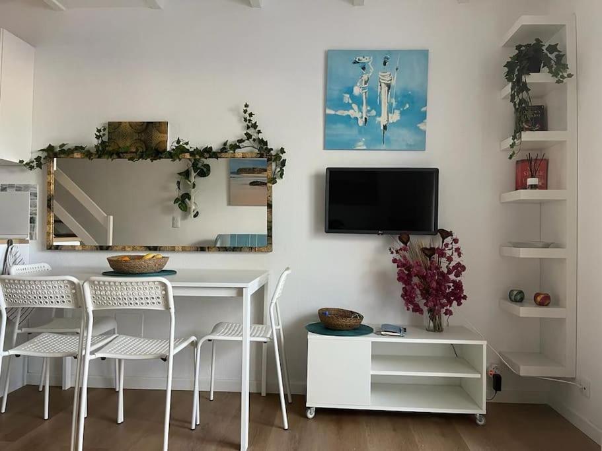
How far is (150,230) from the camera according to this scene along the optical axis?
10.8 feet

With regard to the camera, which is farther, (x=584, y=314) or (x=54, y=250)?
(x=54, y=250)

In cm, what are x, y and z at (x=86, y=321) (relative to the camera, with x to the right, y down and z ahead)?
(-103, 46, 233)

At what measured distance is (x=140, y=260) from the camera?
2.71 m

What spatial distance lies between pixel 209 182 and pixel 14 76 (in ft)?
4.81

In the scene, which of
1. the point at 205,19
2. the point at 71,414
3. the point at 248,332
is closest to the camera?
the point at 248,332

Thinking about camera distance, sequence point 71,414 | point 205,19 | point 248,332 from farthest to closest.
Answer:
point 205,19
point 71,414
point 248,332

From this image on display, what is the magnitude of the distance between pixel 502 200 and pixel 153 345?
2262mm

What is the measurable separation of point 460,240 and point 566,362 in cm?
93

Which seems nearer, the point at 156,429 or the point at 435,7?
the point at 156,429

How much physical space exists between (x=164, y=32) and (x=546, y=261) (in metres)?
2.95

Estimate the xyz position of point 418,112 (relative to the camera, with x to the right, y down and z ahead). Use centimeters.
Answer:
(77, -74, 317)

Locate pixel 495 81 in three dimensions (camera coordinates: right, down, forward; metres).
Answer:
(1.27, -0.94, 3.16)

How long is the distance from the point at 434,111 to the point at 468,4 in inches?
29.2

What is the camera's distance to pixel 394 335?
280 centimetres

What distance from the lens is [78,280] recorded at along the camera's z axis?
237 centimetres

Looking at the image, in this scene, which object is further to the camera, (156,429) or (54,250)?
(54,250)

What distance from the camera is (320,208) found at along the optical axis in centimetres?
322

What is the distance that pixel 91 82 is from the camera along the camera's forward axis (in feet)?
11.0

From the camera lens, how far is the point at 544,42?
310 cm

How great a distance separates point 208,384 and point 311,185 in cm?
151

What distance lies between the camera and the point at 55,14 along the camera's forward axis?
3.40m

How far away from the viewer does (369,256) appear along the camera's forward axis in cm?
320
